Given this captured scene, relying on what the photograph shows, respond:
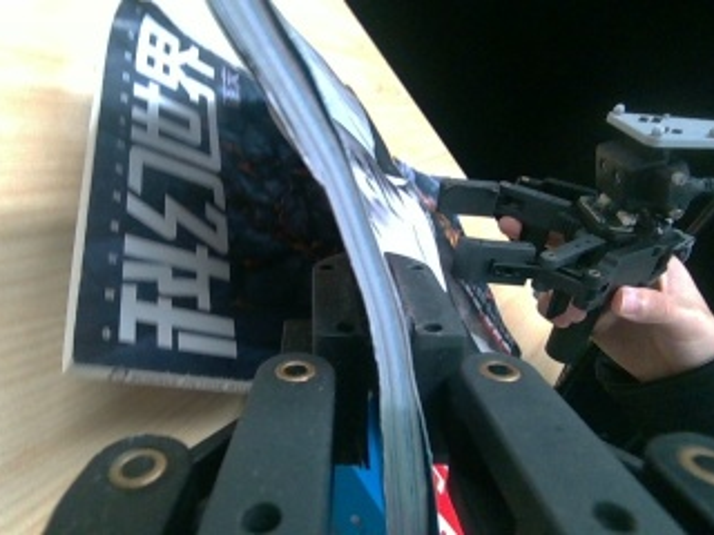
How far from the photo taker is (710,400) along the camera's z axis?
0.350 metres

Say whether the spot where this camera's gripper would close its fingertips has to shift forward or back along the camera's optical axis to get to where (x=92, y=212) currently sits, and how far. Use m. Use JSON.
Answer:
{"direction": "forward", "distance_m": 0.041}

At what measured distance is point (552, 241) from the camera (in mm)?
332

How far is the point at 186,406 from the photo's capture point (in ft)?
0.662

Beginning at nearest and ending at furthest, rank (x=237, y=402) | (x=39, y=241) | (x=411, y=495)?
(x=411, y=495)
(x=39, y=241)
(x=237, y=402)

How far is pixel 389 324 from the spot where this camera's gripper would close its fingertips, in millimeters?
38

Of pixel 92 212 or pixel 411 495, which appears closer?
pixel 411 495

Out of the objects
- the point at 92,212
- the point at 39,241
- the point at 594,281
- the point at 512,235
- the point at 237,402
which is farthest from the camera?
the point at 512,235

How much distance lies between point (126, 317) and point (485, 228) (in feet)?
1.517

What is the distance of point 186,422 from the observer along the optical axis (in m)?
0.198

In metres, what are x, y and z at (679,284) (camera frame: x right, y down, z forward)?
(0.207, 0.011, 0.329)

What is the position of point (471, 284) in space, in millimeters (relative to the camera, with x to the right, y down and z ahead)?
(63, 9, 277)

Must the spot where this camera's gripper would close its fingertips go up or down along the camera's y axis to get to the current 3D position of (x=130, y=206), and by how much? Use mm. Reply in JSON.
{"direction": "up", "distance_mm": 29}

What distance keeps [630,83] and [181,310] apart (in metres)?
1.125

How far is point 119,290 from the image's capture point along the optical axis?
148mm

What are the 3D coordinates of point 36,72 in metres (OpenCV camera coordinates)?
(-0.162, -0.099, 0.231)

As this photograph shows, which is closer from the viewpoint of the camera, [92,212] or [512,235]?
[92,212]

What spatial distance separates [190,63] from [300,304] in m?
0.136

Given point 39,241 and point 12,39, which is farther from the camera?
point 12,39

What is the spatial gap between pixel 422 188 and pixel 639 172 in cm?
12.9

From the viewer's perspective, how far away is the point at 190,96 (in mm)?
223

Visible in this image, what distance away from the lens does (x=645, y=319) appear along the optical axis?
310mm

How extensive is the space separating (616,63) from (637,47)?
41mm

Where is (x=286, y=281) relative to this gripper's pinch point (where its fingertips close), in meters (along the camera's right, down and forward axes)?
(-0.030, -0.001, 0.090)

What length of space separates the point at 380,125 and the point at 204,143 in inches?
12.08

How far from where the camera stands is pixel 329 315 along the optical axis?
0.086m

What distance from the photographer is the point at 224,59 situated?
0.260 meters
